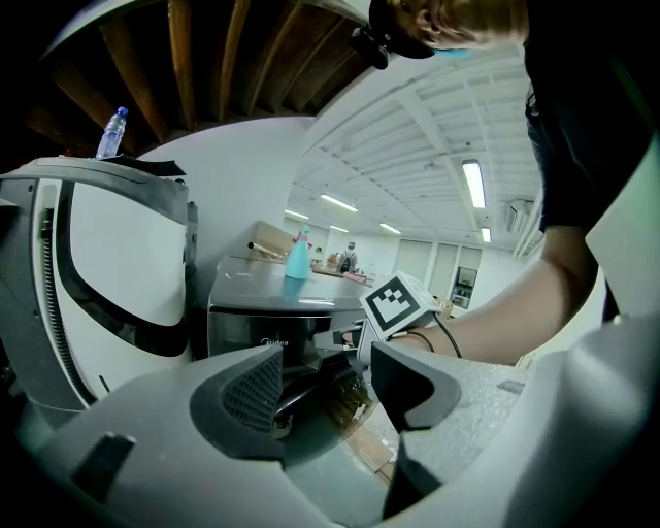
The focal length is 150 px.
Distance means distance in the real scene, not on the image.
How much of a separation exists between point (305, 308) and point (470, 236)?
18.897ft

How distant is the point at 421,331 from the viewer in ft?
0.538

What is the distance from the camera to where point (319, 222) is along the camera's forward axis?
562.2 cm

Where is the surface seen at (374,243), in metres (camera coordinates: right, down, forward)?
(1.758, -0.745, 5.669)

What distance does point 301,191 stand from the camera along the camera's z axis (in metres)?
4.299

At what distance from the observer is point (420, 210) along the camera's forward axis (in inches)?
144.56

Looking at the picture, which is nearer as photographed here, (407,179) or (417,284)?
(417,284)

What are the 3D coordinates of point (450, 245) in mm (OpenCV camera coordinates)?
(4340, -630, 4673)

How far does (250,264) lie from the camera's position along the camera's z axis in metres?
0.578

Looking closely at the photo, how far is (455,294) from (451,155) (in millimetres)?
4784

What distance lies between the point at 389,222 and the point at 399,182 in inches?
97.08

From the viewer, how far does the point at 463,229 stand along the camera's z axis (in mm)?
3619

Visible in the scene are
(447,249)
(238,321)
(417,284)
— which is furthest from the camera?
(447,249)

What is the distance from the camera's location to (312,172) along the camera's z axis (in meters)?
3.217

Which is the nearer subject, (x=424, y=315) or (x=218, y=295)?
(x=424, y=315)

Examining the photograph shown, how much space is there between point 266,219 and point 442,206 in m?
3.700

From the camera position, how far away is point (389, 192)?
3.325 meters

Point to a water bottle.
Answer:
(110,132)
